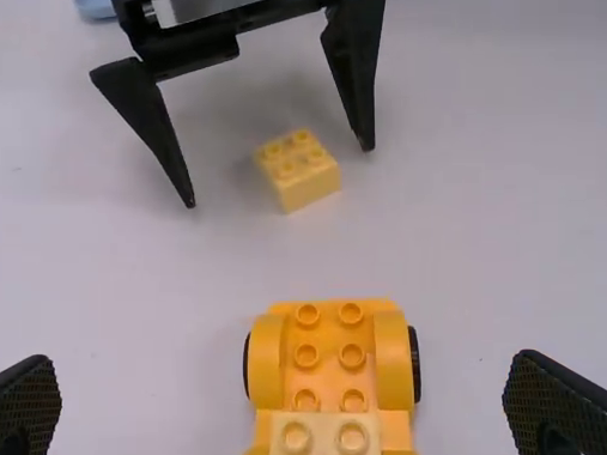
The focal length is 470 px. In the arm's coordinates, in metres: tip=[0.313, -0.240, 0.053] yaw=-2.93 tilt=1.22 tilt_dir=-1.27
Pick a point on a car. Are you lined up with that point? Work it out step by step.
Car: pixel (333, 358)
Going straight down, the gripper lands at: (325, 451)
Gap right in the image ≈ 0.002 m
Gap up in the image ≈ 0.035 m
Image right, in the arm's axes = (cos(yaw), sin(yaw)) = (cos(-2.93), sin(-2.93)) = (-0.978, -0.210)
Image up, in the arm's axes = (-sin(yaw), cos(yaw)) = (0.210, -0.978)
Move = gap right × image right + gap up × image up = 0.002 × (-0.978, -0.210) + 0.035 × (0.210, -0.978) = (0.005, -0.035) m
Goal = tip + move = (0.313, -0.240) + (0.005, -0.035) = (0.318, -0.275) m
Distance to move = √(0.005² + (-0.035)²) = 0.035 m
Lined up (within 0.02 m)? 0.035 ≥ 0.02, so no
